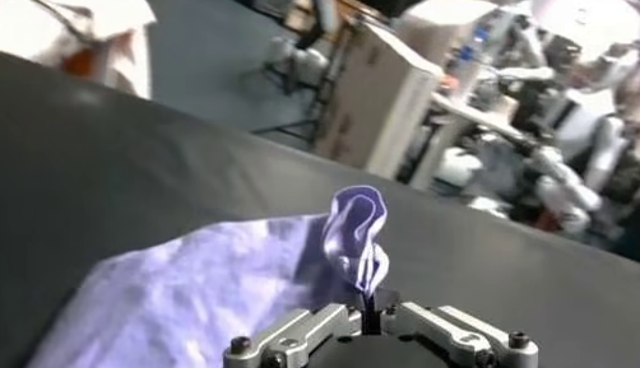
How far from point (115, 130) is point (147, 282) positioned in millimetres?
272

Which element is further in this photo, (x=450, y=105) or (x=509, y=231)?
(x=450, y=105)

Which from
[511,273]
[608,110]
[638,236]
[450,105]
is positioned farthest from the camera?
[638,236]

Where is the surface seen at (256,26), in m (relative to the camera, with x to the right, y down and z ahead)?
(-0.725, -1.833, 4.988)

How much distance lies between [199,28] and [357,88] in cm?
281.2

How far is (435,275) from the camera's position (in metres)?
0.48

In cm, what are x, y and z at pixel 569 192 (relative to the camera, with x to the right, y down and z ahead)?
(111.3, 3.9, 178.7)

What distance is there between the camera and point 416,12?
2890 mm

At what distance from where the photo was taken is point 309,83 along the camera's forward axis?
3746 mm

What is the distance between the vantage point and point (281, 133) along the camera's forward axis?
2644mm

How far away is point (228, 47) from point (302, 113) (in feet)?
3.96

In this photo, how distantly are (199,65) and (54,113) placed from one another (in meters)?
2.85

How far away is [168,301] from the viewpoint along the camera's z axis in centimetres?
27.4

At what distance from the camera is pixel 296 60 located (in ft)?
11.24

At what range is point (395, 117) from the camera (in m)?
1.35

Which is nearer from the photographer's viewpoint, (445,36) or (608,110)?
(608,110)

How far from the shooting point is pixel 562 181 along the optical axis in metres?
1.74
